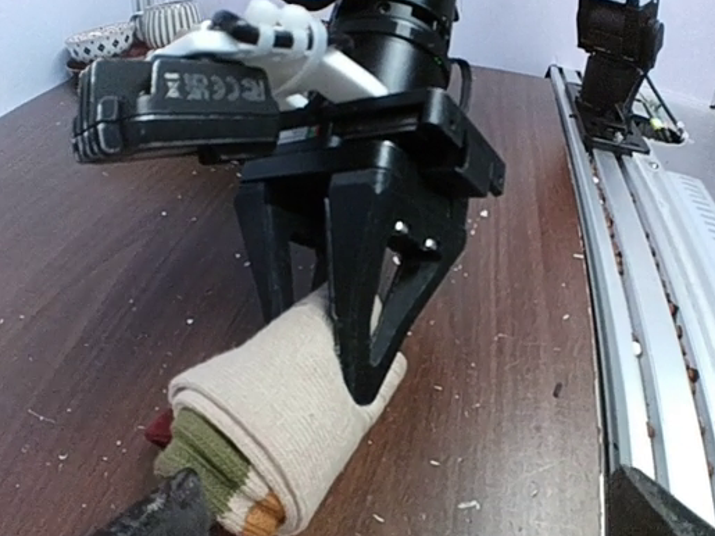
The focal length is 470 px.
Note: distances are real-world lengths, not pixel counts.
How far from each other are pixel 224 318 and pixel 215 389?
0.11m

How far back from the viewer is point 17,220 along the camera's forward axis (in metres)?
0.30

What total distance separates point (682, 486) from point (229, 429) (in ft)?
0.58

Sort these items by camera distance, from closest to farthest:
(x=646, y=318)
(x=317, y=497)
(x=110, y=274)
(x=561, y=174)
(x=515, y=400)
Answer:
(x=317, y=497) → (x=515, y=400) → (x=646, y=318) → (x=110, y=274) → (x=561, y=174)

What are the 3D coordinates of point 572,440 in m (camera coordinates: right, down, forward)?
(0.088, 0.073, 0.170)

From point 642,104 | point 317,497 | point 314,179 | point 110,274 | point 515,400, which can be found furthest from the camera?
point 642,104

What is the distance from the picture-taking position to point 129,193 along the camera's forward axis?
32.1 cm

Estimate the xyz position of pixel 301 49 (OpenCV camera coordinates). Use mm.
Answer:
(-16, -59, 118)

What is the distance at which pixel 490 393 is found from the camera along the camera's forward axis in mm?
192

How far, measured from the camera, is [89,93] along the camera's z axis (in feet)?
0.30

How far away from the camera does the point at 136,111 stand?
93 millimetres

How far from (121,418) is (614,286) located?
265mm

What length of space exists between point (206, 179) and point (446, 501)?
0.28 metres

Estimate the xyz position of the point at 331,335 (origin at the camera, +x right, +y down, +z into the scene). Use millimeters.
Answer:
(-9, 22, 152)

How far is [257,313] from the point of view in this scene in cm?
23.1

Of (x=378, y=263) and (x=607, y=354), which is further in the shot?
(x=607, y=354)

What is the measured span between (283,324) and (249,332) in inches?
2.92

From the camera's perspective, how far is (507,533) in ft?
0.47

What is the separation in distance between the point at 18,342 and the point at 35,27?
23.64 inches

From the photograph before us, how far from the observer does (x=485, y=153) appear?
0.525 ft

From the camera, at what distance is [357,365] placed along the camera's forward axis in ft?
0.50

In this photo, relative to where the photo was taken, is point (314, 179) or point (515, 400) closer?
point (314, 179)

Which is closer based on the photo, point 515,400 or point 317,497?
point 317,497
